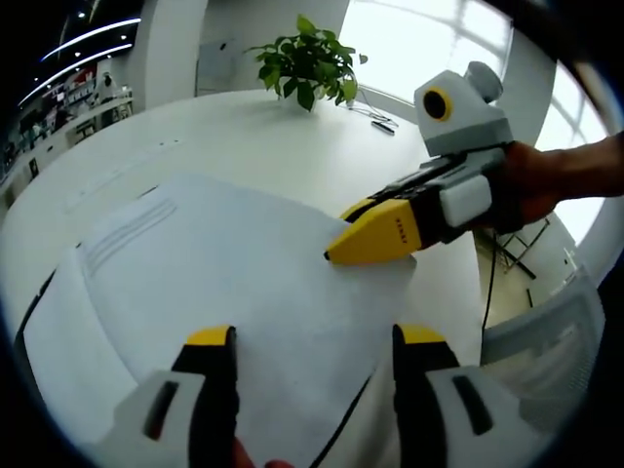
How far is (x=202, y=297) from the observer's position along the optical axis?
13.1 centimetres

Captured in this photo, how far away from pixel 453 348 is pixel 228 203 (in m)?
0.29

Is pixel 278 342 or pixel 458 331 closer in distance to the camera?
pixel 278 342

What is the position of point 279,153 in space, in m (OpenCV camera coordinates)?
(-0.063, -0.144, 0.343)

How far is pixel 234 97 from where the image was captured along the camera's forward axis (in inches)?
29.91

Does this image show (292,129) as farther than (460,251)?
Yes

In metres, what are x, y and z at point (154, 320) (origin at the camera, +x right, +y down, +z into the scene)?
(-0.117, 0.063, 0.106)

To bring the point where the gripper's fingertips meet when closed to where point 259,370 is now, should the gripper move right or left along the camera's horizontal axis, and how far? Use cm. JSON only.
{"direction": "left", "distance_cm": 3.8}

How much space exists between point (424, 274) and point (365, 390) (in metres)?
0.15

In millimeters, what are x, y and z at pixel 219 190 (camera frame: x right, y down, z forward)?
(-115, -53, 228)

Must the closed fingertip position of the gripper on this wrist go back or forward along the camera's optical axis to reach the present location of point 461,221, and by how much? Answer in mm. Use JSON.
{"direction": "back", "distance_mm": 27}

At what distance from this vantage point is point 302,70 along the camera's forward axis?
49.4cm

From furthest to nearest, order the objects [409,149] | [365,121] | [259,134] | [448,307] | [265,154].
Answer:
[365,121] > [409,149] > [259,134] > [265,154] > [448,307]

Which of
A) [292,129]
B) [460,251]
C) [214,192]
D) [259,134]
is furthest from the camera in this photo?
[292,129]

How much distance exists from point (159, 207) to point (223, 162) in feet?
0.45

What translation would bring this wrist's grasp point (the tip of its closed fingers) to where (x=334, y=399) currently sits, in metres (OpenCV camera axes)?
(0.009, 0.047, -0.016)

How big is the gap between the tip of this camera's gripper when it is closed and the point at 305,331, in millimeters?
19

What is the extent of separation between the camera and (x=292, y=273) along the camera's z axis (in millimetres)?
161

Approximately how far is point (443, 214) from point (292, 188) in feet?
0.68

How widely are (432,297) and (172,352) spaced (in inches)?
9.48

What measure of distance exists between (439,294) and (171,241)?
0.28m

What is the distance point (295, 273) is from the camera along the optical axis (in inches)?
6.34

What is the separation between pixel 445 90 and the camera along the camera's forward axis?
9.8cm

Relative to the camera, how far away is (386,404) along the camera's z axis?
0.11m

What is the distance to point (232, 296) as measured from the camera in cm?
13.9

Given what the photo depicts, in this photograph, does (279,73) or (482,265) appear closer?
(279,73)

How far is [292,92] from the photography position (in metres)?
0.54
